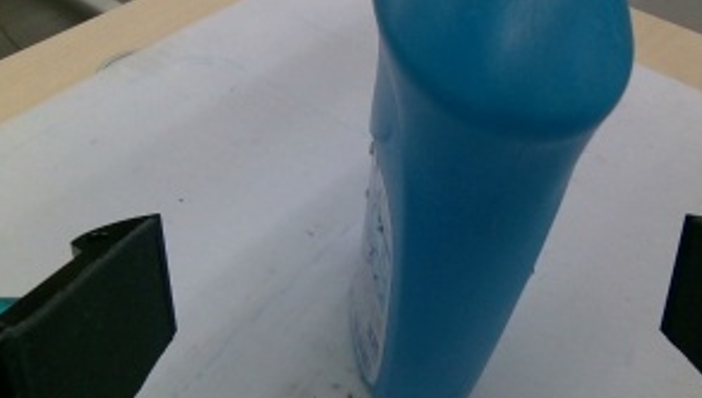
Seen from the camera, the spot at x=312, y=53 lies at a depth of 14.5 in.
Comparing the spot at x=61, y=109 with the upright blue bottle at x=487, y=161, the nearer to the camera is the upright blue bottle at x=487, y=161.
Comparing the spot at x=686, y=73 with the spot at x=188, y=209, the object at greater depth is the spot at x=686, y=73.
The spot at x=648, y=85 appears at a camera distance of 14.2 in.
Measured in 3D, the distance from the spot at x=188, y=209 to the upright blue bottle at x=487, y=161 is 8.1 in.
From the camera's viewpoint, the closer of the spot at x=523, y=396 and the spot at x=334, y=286 is the spot at x=523, y=396.
In the real scene, the spot at x=312, y=53 and the spot at x=61, y=109 are separated by 6.4 in, point to point.
